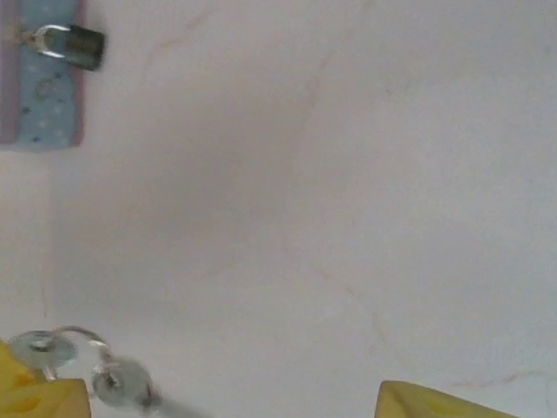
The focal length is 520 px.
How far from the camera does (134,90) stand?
0.39 m

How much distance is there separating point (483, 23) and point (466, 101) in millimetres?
31

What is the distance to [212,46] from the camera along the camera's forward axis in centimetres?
32.7

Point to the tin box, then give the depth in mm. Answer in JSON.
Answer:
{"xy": [4, 49], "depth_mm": 392}

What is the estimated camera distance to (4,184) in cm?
58.9

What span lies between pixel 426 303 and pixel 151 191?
0.22 m

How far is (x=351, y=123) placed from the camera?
10.13 inches

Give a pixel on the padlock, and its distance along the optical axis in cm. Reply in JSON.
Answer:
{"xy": [76, 42], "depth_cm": 40.8}

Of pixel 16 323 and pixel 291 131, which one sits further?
pixel 16 323

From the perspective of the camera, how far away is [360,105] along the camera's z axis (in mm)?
254

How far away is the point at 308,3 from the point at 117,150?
206 mm

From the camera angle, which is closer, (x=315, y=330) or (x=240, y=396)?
(x=315, y=330)

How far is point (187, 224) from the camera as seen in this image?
0.35m

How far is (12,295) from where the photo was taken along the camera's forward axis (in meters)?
0.57

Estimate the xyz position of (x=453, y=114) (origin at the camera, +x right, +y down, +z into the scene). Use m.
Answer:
(0.072, -0.039, 0.224)

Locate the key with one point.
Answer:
(123, 388)

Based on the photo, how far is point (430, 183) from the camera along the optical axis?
23.0cm

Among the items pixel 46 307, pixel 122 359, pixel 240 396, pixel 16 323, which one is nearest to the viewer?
pixel 240 396

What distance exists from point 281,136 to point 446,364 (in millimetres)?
141

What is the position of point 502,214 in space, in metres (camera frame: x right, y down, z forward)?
(0.086, 0.002, 0.211)
